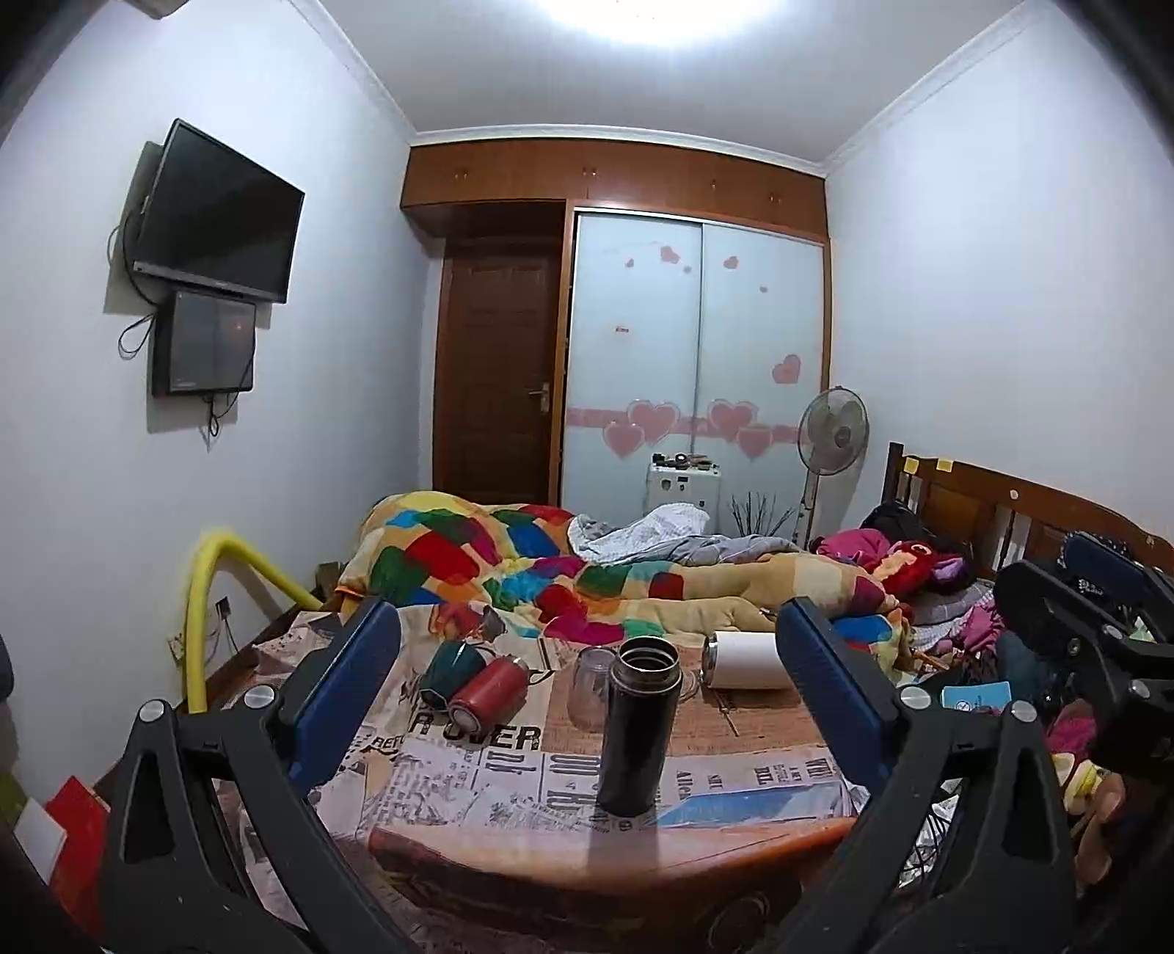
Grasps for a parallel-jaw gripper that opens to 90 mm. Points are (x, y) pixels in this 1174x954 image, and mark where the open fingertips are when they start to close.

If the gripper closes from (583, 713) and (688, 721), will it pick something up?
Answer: No

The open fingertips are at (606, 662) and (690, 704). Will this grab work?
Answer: Yes

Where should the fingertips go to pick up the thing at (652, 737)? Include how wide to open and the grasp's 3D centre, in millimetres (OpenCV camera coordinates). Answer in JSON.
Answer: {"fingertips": [[597, 678], [693, 688]], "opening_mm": 82, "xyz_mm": [48, 177, 349]}

